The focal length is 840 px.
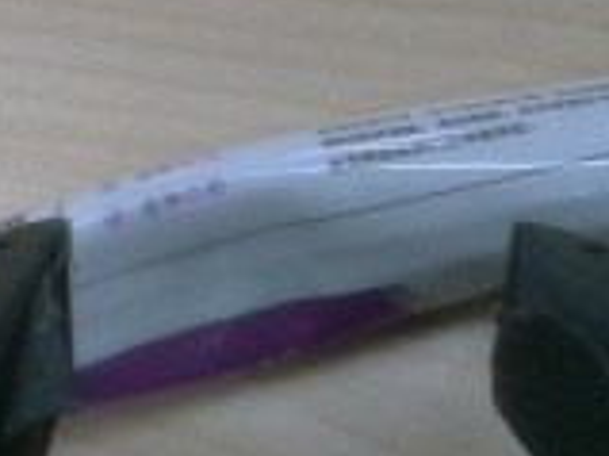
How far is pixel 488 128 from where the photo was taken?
12.9 centimetres

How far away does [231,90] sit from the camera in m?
0.166

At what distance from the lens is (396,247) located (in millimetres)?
131

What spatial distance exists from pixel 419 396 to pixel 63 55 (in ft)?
0.323

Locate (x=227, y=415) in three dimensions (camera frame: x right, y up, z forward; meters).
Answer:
(-0.014, -0.033, 0.148)

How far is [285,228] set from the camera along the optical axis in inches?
5.09

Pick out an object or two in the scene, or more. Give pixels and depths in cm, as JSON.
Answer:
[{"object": "toothpaste tube", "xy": [262, 231], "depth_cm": 12.9}]

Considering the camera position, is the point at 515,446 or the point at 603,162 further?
the point at 515,446

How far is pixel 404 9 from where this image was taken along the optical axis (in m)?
0.170

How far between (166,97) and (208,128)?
1.1 centimetres

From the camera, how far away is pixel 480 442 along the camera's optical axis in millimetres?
146

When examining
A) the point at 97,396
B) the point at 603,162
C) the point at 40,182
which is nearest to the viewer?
the point at 603,162

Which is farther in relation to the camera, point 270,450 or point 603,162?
point 270,450

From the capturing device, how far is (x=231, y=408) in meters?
0.149

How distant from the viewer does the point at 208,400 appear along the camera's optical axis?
149 millimetres

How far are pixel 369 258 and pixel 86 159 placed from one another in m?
0.065

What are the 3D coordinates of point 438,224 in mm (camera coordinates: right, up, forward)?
(20, 1, 129)

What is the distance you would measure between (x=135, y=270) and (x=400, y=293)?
0.043 metres
